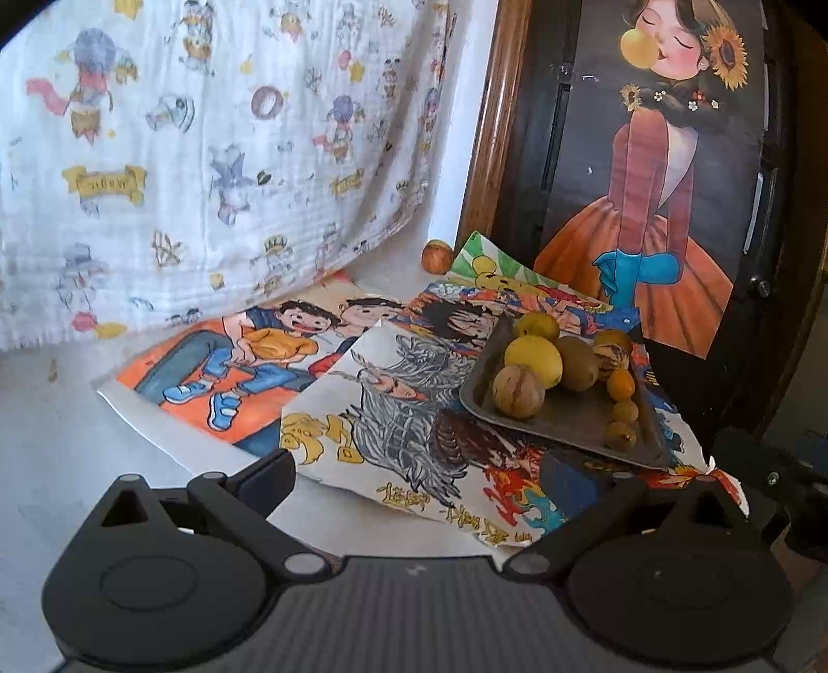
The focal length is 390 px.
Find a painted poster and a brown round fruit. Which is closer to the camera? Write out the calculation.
Painted poster: at (662, 132), depth: about 71.7 cm
Brown round fruit: at (518, 393), depth: about 31.1 cm
Comparison: 31.1 < 71.7
Closer to the camera: brown round fruit
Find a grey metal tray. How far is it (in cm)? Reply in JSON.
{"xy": [573, 419], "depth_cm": 33.7}
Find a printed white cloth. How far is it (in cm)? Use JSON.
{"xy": [196, 157], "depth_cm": 23.8}
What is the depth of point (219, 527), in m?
0.069
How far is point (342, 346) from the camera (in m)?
0.392
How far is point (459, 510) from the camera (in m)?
0.205
